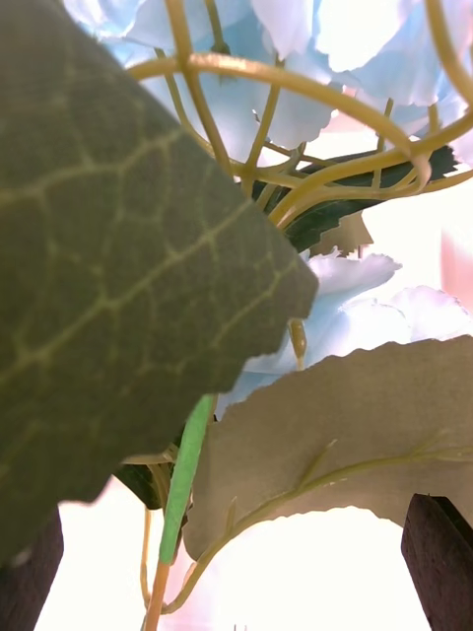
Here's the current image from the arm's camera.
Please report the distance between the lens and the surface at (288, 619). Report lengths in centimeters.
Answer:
14.8 centimetres
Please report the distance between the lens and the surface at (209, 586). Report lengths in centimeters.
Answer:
15.8 centimetres
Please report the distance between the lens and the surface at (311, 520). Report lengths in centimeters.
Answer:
16.2 centimetres
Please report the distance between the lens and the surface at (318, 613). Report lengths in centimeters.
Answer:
14.8 centimetres
